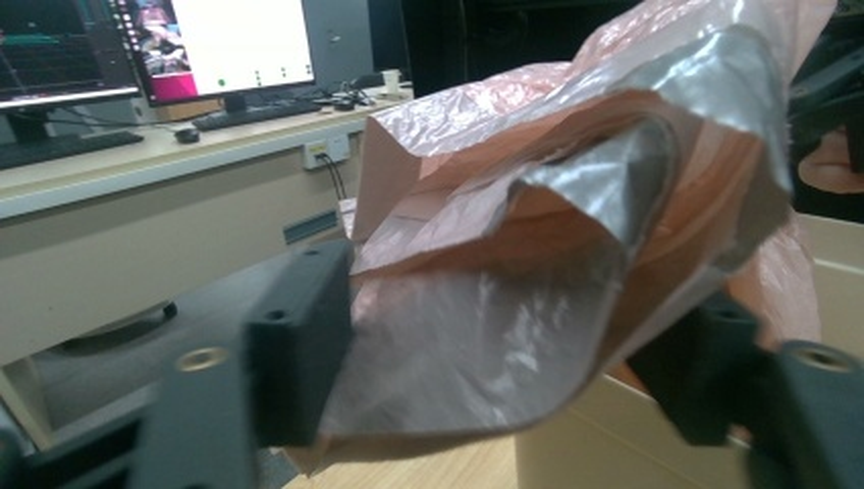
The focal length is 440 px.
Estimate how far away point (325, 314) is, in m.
0.081
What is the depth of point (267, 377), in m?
0.072
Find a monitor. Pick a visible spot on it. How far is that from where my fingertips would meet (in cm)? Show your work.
Where the fingertips would meet: at (470, 273), depth ≈ 11.4 cm
Monitor: at (217, 49), depth ≈ 151.8 cm
Forward = object depth - fingertip depth = 151.8 - 11.4 = 140.4 cm
Right of the fingertips ≈ -75.9 cm
Down from the fingertips ≈ -68.1 cm
Straight-line distance = sqrt(forward^2 + right^2 + down^2) = sqrt(140.4^2 + (-75.9)^2 + (-68.1)^2) = 173.5 cm
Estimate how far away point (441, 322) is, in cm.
8.6
